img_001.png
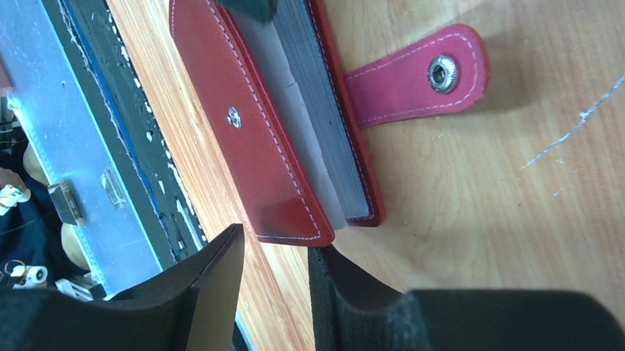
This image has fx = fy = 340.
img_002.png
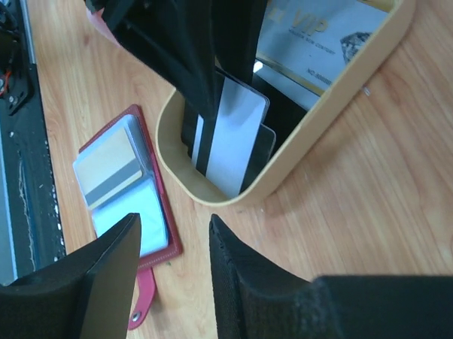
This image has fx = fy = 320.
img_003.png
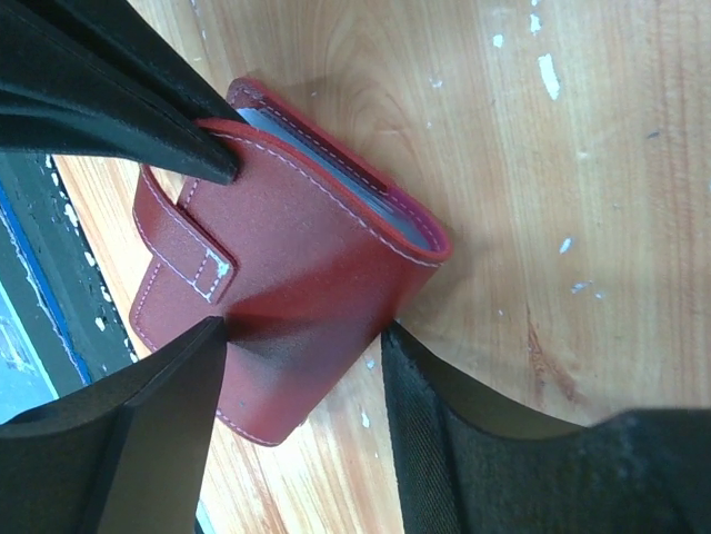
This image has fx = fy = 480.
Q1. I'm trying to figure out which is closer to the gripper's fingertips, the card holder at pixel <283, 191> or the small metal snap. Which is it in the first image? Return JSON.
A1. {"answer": "card holder"}

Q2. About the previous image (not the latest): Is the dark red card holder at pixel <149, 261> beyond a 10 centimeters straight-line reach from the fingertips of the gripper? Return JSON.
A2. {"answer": true}

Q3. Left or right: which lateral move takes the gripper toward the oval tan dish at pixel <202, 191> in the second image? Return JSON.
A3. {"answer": "right"}

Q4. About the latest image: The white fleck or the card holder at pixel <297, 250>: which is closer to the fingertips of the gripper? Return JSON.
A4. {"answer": "card holder"}

